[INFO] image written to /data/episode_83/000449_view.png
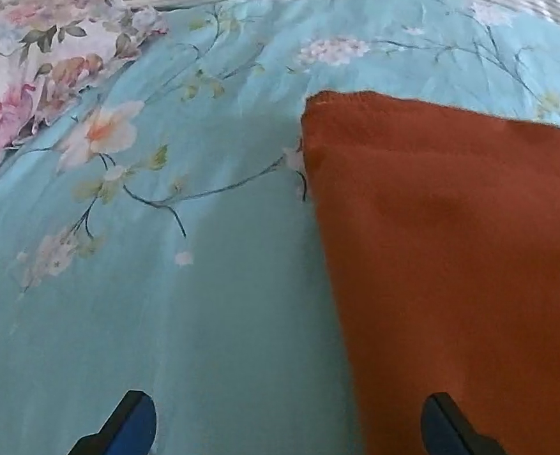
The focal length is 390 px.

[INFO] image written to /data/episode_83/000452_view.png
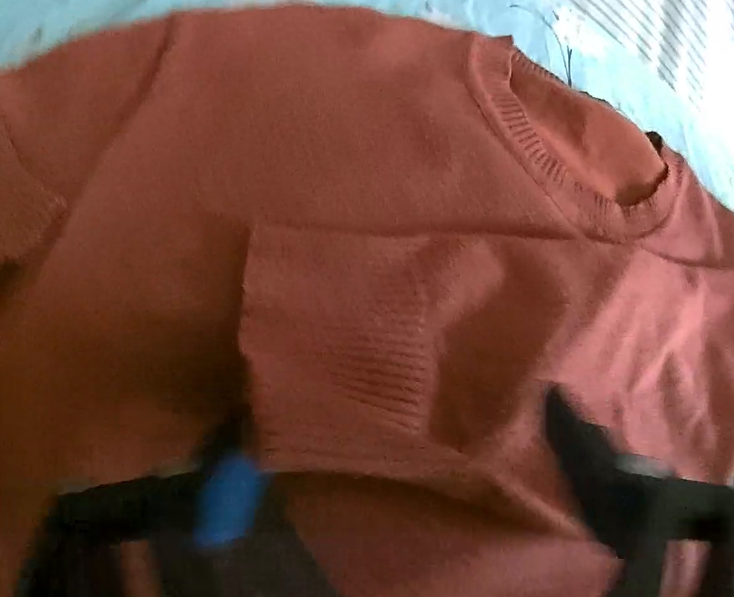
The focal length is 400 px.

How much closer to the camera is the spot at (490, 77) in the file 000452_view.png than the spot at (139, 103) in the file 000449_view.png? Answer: 7.6 inches
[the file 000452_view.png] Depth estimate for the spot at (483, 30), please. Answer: 9.3 inches
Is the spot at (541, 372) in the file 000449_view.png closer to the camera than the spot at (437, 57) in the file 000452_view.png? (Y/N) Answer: Y
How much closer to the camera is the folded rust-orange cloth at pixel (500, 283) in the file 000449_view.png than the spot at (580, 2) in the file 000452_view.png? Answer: 3.5 inches
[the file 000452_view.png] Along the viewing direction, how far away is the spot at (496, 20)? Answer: 9.6 inches
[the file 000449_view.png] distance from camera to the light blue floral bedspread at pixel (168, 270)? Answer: 9.0 inches
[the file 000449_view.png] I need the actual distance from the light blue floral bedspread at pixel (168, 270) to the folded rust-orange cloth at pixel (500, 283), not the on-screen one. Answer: 7.1 inches
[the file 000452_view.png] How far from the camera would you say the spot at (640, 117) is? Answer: 10.8 inches
